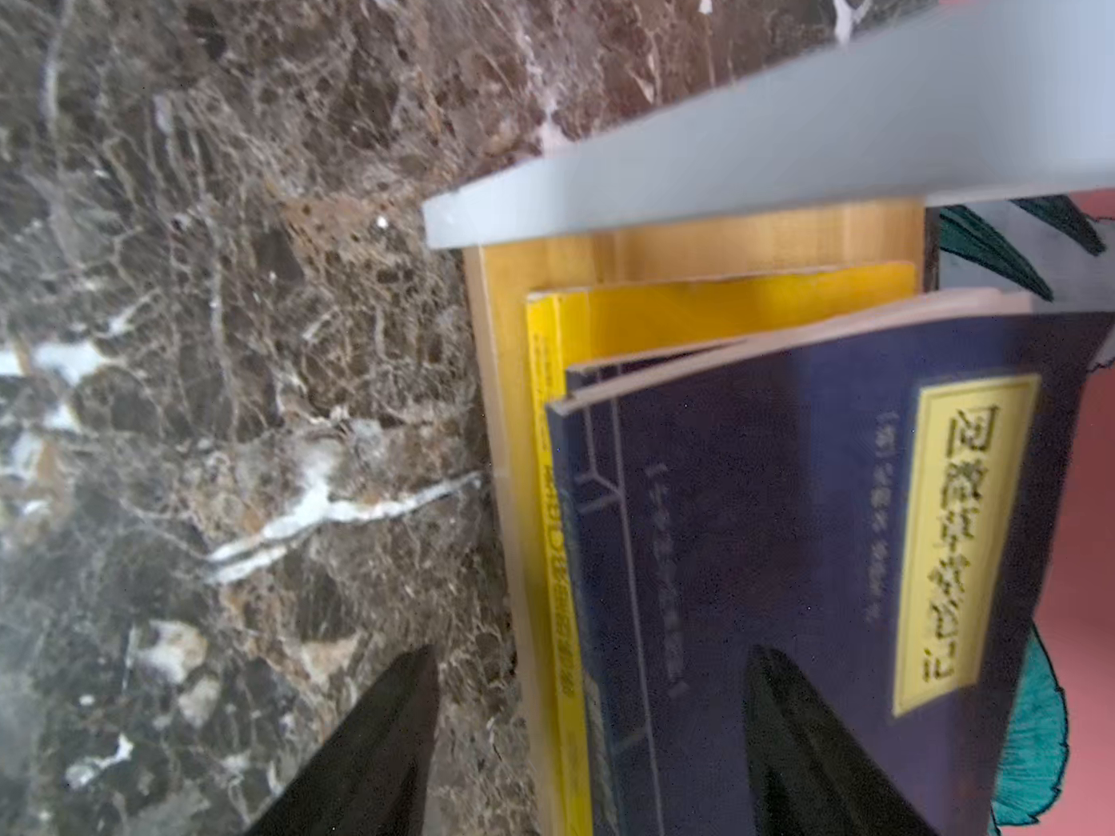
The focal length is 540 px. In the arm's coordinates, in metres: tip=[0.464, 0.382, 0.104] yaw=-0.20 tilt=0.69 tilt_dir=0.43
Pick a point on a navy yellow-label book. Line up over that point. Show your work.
Navy yellow-label book: at (782, 498)
Going straight down, the gripper lands at: (429, 535)
Error right in the image ≈ 0.051 m
Error up in the image ≈ 0.022 m
Image right, in the arm's axes = (cos(yaw), sin(yaw)) = (cos(-0.20), sin(-0.20)) = (0.980, -0.199)
Image up, in the arm's axes = (-sin(yaw), cos(yaw)) = (0.199, 0.980)
Move = error right · image right + error up · image up = 0.051 · (0.980, -0.199) + 0.022 · (0.199, 0.980) = (0.054, 0.011) m
Target = tip + move = (0.464, 0.382) + (0.054, 0.011) = (0.518, 0.393) m
Length of the move = √(0.054² + 0.011²) = 0.055 m
Lined up before the move (within 0.02 m)? 0.055 ≥ 0.02, so no
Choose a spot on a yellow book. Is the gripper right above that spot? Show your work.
Yellow book: at (698, 309)
Going straight down, the gripper lands at: (429, 535)
Error right in the image ≈ 0.053 m
Error up in the image ≈ 0.062 m
Image right, in the arm's axes = (cos(yaw), sin(yaw)) = (cos(-0.20), sin(-0.20)) = (0.980, -0.199)
Image up, in the arm's axes = (-sin(yaw), cos(yaw)) = (0.199, 0.980)
Move = error right · image right + error up · image up = 0.053 · (0.980, -0.199) + 0.062 · (0.199, 0.980) = (0.064, 0.050) m
Target = tip + move = (0.464, 0.382) + (0.064, 0.050) = (0.528, 0.432) m
Length of the move = √(0.064² + 0.050²) = 0.081 m
Lined up (within 0.02 m)? 0.081 ≥ 0.02, so no
